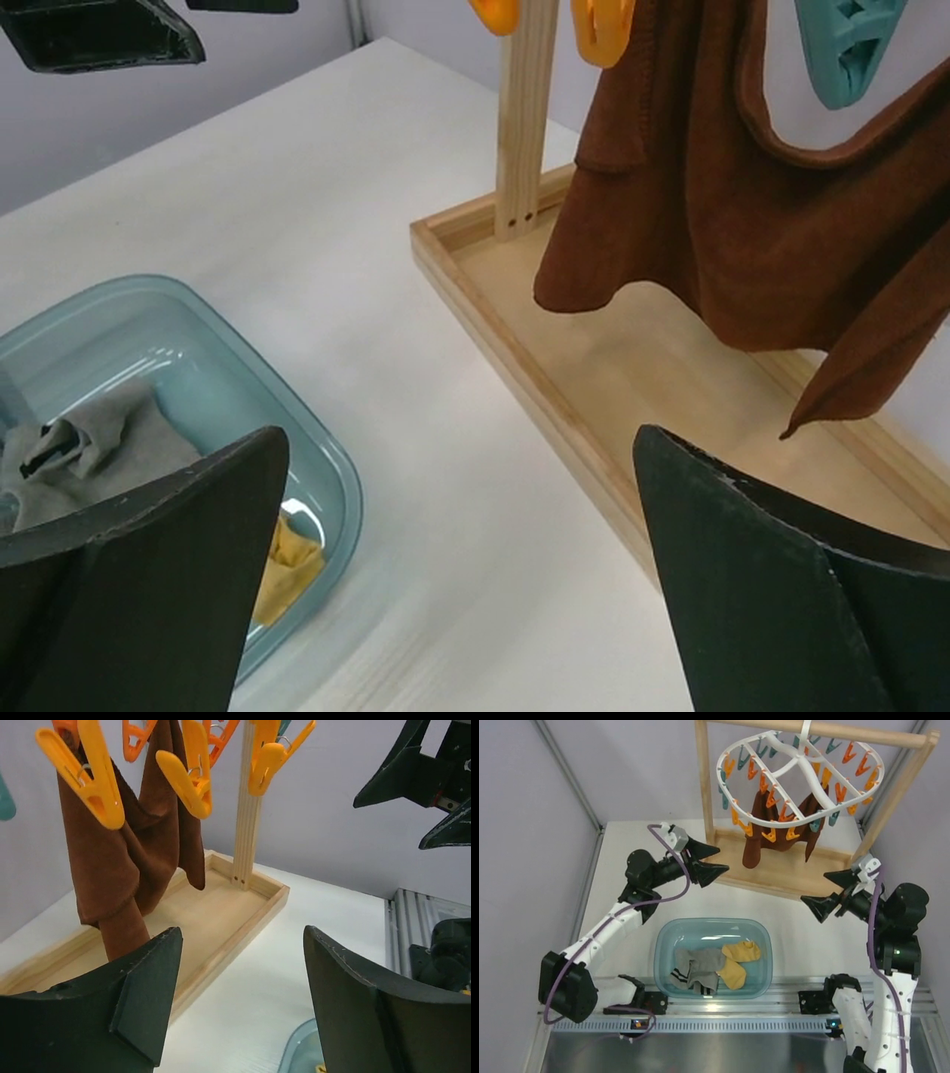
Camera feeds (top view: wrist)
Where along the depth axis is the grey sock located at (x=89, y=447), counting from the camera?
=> ~18.2 inches
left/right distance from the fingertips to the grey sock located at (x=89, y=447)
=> Left by 12.0 inches
